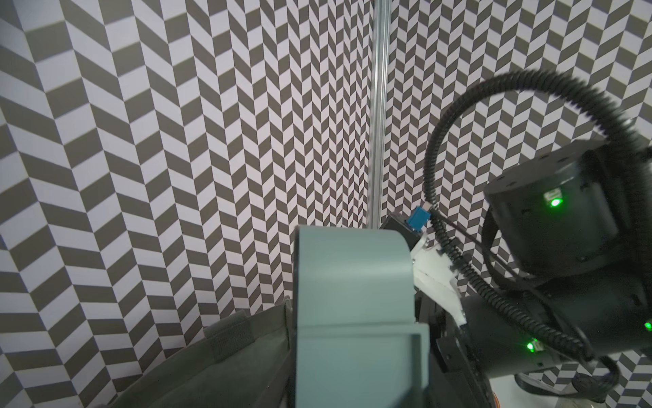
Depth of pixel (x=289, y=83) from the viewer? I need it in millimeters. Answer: Pixel (x=289, y=83) sits about 414 mm away.
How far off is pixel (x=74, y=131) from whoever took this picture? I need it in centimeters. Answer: Close to 22.1 cm.
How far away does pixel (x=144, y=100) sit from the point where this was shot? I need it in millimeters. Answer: The camera is 258 mm from pixel (x=144, y=100).
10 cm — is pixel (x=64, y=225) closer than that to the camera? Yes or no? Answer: no
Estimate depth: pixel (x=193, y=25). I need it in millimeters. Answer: Maybe 278 mm.
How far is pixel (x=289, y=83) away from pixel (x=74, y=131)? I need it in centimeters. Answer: Approximately 29.5 cm.
